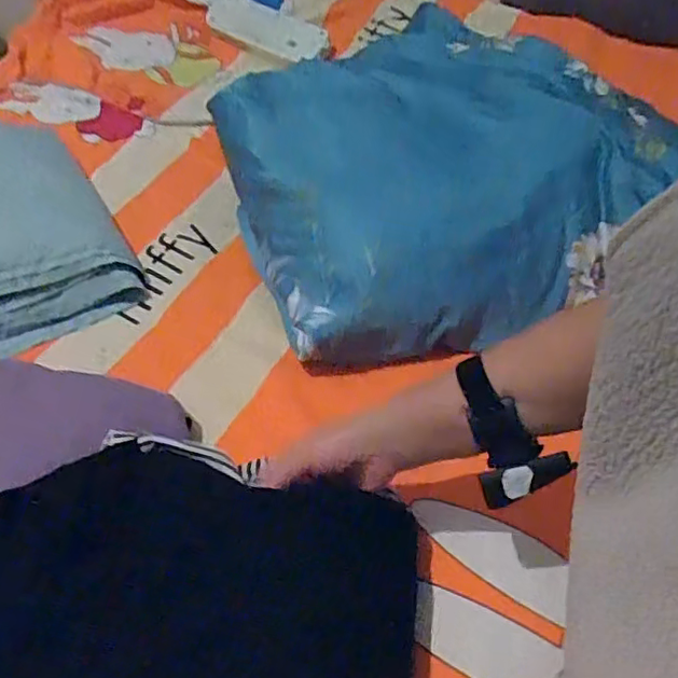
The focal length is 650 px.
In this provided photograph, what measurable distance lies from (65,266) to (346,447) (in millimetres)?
411

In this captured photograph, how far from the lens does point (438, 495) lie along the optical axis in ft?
1.89

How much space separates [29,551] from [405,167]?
500mm

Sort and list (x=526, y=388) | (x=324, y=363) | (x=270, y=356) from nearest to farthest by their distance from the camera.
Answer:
(x=526, y=388) → (x=324, y=363) → (x=270, y=356)

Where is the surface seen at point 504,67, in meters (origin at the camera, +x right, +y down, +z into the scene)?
(0.195, -0.304, 0.769)

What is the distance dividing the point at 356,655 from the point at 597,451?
332mm

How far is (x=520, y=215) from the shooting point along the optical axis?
0.68 meters

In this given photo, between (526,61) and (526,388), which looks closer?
(526,388)

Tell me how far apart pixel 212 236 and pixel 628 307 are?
27.32 inches

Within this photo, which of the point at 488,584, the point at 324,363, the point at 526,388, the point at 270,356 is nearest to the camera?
the point at 526,388

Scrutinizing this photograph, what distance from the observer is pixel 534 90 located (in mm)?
746

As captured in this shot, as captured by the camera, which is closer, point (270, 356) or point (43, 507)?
point (43, 507)

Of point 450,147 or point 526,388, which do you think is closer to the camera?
point 526,388

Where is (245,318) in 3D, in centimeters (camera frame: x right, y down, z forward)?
(-10.0, -1.7, 75.0)

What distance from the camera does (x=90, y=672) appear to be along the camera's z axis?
467 millimetres

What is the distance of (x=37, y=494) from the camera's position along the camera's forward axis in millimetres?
529

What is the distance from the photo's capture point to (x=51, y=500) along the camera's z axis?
53.1 centimetres

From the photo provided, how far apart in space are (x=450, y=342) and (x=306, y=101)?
32.7 centimetres

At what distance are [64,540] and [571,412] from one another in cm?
39.9

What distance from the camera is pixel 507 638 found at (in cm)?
49.1

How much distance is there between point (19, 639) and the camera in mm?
472

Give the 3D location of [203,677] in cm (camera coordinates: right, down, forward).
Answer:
(-10.1, 25.7, 47.5)

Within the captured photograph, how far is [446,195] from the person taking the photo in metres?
0.69
